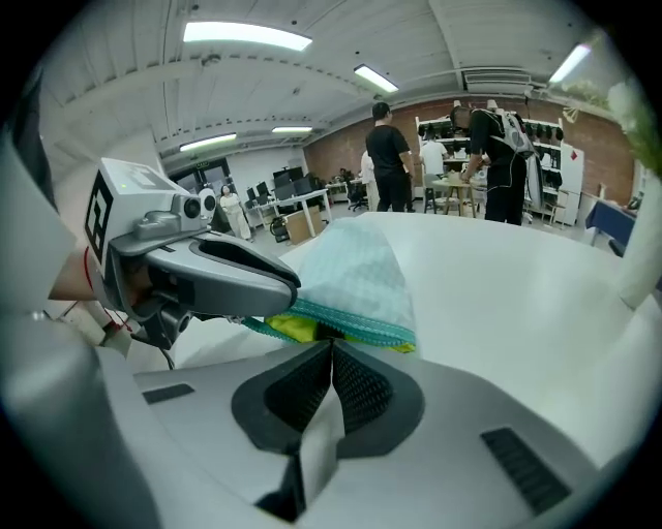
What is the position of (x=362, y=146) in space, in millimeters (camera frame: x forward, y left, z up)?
(4057, -948, 3606)

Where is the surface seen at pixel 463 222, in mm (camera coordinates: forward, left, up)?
(304, -318, 101)

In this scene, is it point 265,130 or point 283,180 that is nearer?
point 283,180

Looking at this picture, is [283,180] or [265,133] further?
[265,133]

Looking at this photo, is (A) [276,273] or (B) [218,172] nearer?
(A) [276,273]

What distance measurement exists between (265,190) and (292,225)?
5.387ft

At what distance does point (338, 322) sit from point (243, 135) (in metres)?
5.433

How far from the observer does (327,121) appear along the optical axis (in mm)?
3992

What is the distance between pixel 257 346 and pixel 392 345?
14.1 cm

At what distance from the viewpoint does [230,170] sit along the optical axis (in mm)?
4204

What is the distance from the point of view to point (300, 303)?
0.120 m

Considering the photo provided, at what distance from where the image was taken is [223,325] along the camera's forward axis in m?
0.191

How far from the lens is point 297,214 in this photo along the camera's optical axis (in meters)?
2.614

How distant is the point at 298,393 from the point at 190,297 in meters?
0.088

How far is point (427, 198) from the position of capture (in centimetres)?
176.7

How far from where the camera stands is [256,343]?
15.8cm

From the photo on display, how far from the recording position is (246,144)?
3.909m
